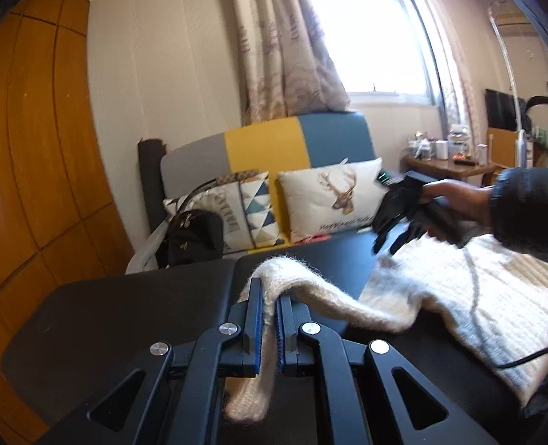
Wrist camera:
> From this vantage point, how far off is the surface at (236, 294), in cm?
42.6 cm
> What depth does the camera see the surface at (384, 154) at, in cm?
124.9 cm
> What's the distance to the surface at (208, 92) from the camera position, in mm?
1054 mm
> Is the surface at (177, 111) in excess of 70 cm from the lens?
yes
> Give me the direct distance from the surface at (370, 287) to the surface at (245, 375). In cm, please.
33.1 cm
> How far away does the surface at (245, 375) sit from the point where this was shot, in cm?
6.6 cm
